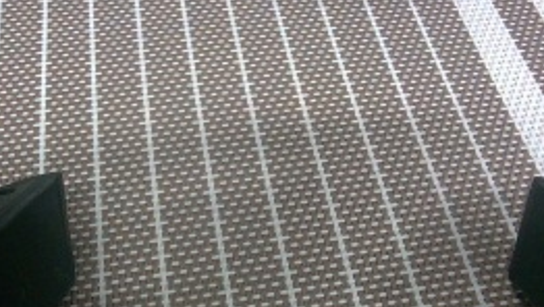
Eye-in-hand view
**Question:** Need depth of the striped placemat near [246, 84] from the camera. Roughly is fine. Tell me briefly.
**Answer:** 11 cm or so.

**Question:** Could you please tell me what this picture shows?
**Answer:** It shows a close-up of a brown and white woven surface with pale stripes, with dark gripper fingers at the left and right edges.

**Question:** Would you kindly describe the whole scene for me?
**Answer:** The view is filled by a woven, brownish material flecked with white and crossed by thin pale stripes, with a broader pale band towards the upper right. Two dark gripper fingers reach in at the lower left and lower right edges. Nothing is being held between them, and no separate objects are resting on the material.

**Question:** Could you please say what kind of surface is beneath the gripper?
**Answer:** It is a woven, striped surface that looks like a placemat or mat.

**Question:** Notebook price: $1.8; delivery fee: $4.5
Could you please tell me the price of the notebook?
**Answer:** $1.8

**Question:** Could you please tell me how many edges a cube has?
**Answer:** A cube has twelve edges.

